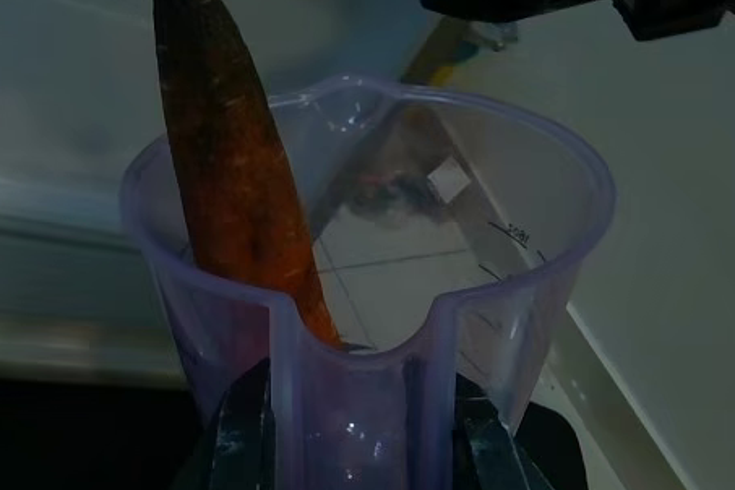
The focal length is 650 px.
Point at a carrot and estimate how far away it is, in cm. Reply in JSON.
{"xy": [232, 137], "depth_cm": 13.1}
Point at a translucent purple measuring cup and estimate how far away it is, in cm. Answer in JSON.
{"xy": [370, 398], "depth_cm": 9.3}
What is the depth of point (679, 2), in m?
0.208
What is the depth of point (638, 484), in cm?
95.4
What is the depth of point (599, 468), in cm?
96.1
